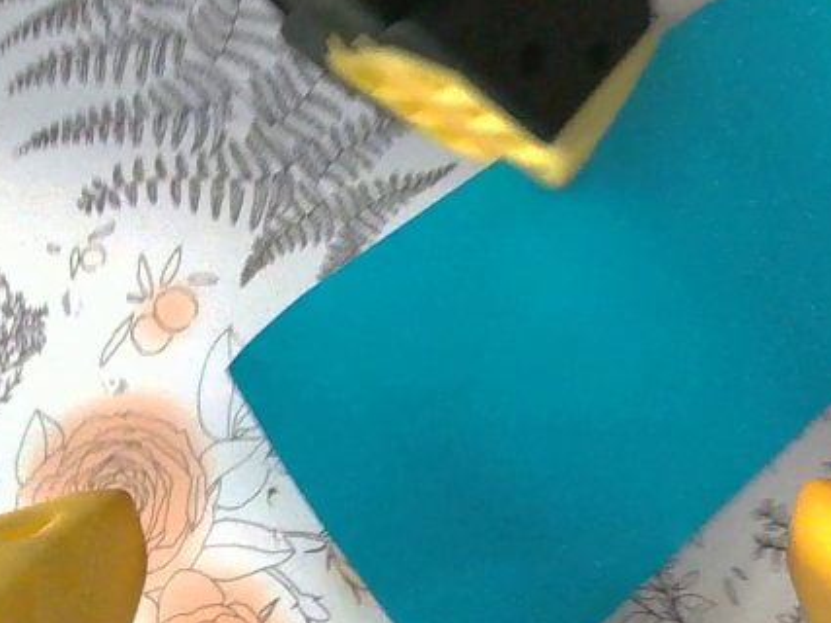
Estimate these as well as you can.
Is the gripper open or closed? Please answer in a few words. The gripper is open.
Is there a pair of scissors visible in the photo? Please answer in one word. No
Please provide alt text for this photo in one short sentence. A flat teal sheet lies on a white surface printed with flowers and ferns, with yellow gripper fingertips at the edges.
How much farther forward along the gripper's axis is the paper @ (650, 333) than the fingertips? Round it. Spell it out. eight centimetres
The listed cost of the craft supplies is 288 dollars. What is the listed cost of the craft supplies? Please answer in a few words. 288 dollars
